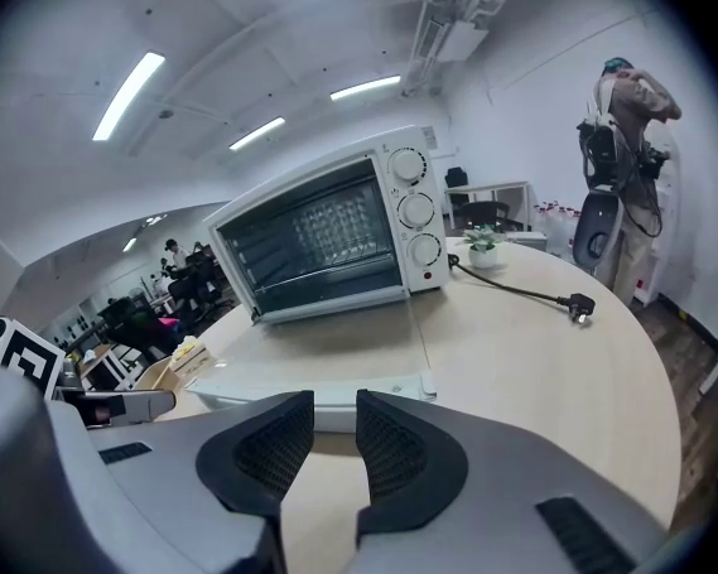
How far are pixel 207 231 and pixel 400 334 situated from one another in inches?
15.82

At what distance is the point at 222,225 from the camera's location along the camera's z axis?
30.6 cm

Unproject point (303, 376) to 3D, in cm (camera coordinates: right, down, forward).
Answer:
(-7.7, 12.7, 24.6)

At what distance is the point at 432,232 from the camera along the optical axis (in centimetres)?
27.9

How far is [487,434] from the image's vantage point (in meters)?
0.05

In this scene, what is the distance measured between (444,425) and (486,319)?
23.3 cm

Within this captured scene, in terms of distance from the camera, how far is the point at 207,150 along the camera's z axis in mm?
2938

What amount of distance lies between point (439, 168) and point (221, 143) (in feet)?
16.03

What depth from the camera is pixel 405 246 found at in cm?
29.3

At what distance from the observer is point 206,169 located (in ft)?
10.56

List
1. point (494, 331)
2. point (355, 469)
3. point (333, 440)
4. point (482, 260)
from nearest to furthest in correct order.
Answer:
point (355, 469)
point (333, 440)
point (494, 331)
point (482, 260)

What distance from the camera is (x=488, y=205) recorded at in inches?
63.96

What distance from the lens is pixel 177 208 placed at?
2.56m

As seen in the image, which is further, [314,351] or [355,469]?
[314,351]

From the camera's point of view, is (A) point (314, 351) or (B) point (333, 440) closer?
(B) point (333, 440)

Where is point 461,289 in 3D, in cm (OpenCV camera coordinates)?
(18.6, 0.3, 33.1)

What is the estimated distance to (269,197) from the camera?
0.28 metres

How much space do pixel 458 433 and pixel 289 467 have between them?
0.08 metres

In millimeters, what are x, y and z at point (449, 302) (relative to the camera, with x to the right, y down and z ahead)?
(153, 24, 308)

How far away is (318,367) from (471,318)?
23.2 cm

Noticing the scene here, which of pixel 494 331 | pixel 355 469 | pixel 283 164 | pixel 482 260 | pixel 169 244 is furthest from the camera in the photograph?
pixel 283 164

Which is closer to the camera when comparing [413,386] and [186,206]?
[413,386]

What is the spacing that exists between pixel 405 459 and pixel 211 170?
5532 mm
